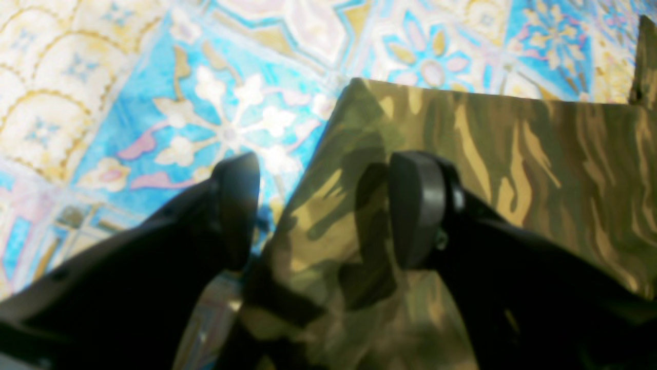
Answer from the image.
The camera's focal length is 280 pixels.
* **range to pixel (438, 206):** 8 centimetres
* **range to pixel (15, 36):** 14 centimetres
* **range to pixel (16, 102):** 13 centimetres
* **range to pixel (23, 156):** 13 centimetres
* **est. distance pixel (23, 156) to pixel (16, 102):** 3 centimetres
